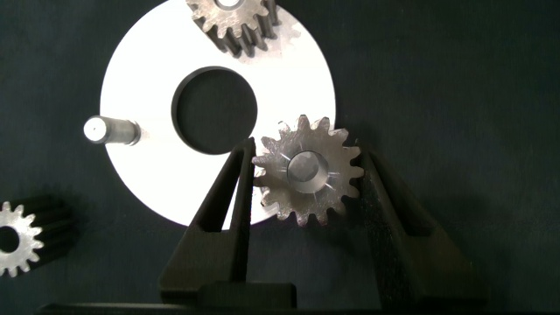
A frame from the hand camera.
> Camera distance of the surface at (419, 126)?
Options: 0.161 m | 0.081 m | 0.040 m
0.161 m
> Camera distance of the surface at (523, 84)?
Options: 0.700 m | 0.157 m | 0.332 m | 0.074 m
0.157 m
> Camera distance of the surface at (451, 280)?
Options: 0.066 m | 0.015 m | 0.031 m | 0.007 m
0.066 m
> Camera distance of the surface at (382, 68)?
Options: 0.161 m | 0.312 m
0.161 m
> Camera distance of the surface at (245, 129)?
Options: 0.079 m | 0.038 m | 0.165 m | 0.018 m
0.165 m
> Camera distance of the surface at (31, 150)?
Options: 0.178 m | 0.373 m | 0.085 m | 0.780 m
0.178 m
